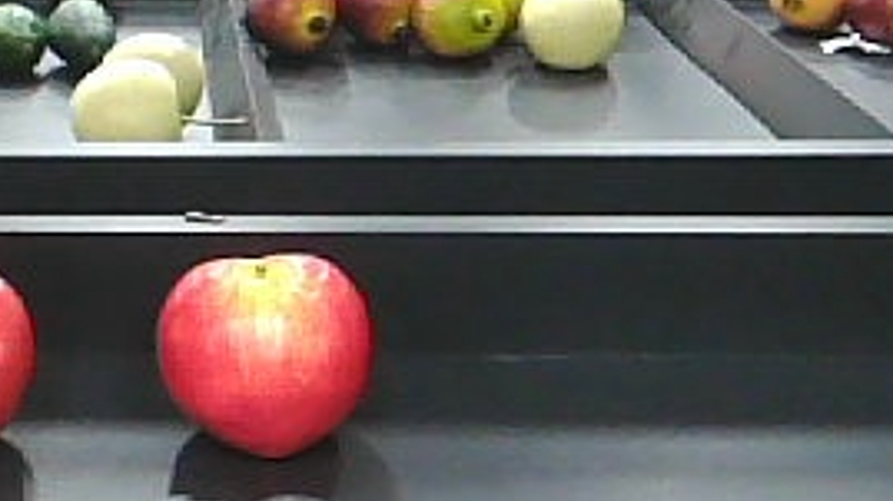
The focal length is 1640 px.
### Would shoving the red apple rightward bring it closer to the middle of the picture?
yes

### Turning the camera which way, left or right, would fail to move the red apple toward the centre of the frame?
right

